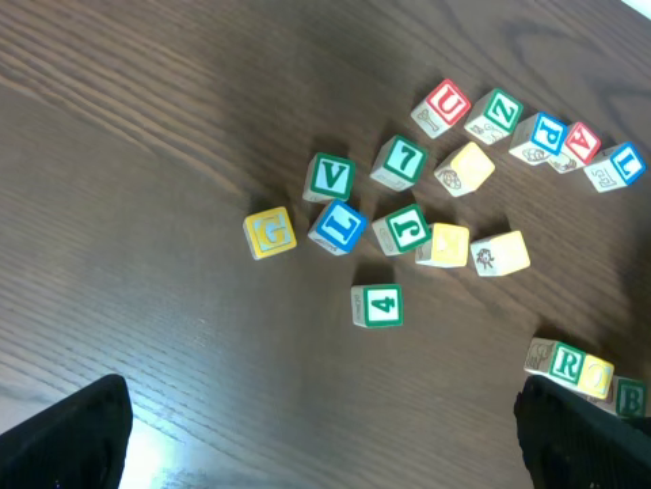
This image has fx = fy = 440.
**Question:** If the block at 445,106 and the blue-lettered cube at 339,224 are sorted by x with reverse=True, which ends up last, the blue-lettered cube at 339,224 or the block at 445,106?
**Answer:** the blue-lettered cube

**Question:** If this shot were printed on clear film and looked at from the front, would the block at 445,106 appear on the right or left of the blue-lettered cube at 339,224?
**Answer:** right

**Question:** Sliding the camera sideways to get the yellow cube at 467,169 out of the shot quickest, which way should it move, left or right?
**Answer:** left

**Question:** If only the right half of the picture were blacked out, would the yellow cube at 467,169 be mostly blacked out too?
**Answer:** yes

**Question:** If objects were handed over in order from the top of the image to the bottom, which of the block at 445,106 or the blue-lettered cube at 339,224 would be handed over last?
**Answer:** the blue-lettered cube

